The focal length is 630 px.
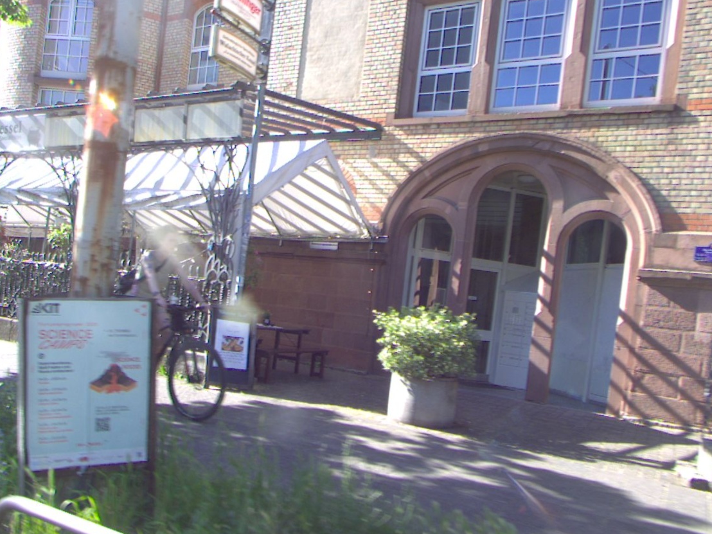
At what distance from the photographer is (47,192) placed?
1015cm

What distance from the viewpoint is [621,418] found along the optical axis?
9.34 m

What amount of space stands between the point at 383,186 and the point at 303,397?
4.93 m

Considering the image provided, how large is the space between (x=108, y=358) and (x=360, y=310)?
8.36 metres

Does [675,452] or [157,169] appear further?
[157,169]

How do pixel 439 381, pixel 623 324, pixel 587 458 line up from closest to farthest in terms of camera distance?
pixel 587 458 → pixel 439 381 → pixel 623 324

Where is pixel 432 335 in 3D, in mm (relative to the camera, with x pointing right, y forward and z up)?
(787, 6620, -692)

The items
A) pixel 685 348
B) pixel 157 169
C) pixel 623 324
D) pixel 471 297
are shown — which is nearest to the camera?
pixel 685 348

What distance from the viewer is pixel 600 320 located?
1129 centimetres

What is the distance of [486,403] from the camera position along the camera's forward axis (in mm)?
9329

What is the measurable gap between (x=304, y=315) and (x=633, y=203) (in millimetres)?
5807

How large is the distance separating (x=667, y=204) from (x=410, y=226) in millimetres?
4039

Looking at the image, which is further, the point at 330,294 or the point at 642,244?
the point at 330,294

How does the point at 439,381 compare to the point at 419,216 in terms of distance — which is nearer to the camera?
the point at 439,381

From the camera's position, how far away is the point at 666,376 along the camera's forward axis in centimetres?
914

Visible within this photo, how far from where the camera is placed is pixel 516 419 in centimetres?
821

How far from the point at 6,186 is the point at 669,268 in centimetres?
1092

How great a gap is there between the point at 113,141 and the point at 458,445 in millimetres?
4202

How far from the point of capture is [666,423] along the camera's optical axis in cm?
891

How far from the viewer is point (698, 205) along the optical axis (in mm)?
9318

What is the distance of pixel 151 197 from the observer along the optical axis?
353 inches

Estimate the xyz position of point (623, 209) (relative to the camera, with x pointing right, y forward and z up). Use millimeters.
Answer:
(3973, 9867, 796)

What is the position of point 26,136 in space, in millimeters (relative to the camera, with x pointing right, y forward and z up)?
(-5407, 10253, 2054)
